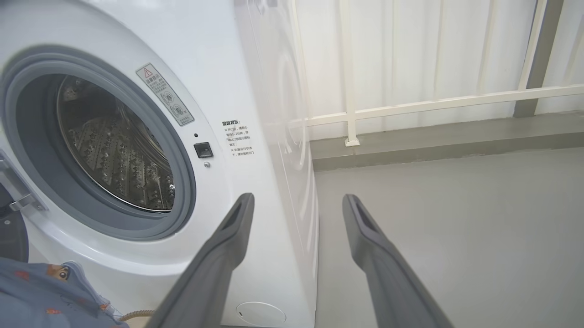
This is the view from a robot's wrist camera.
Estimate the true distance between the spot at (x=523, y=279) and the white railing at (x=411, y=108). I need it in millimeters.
849mm

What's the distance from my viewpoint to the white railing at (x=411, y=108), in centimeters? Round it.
111cm

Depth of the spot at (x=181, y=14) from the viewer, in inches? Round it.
9in

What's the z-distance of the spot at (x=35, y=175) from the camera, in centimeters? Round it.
39cm

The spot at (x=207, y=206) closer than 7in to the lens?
No

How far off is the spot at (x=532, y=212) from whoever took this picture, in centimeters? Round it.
68cm

